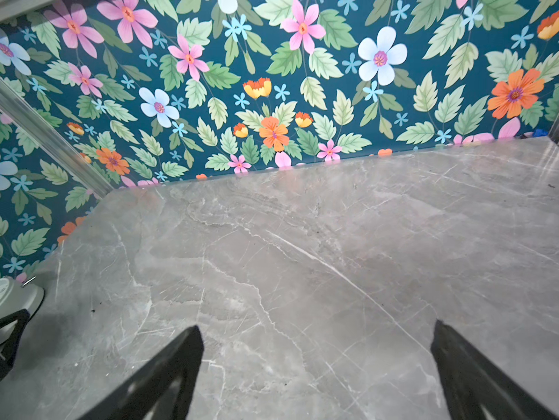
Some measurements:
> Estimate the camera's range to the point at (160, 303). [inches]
17.5 in
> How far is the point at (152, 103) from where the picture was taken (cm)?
59.2 cm
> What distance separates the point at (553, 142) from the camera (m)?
0.362 m
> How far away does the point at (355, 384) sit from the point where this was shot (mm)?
263 mm
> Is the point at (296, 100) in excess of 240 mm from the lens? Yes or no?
yes
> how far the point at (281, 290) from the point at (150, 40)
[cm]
51.0 cm
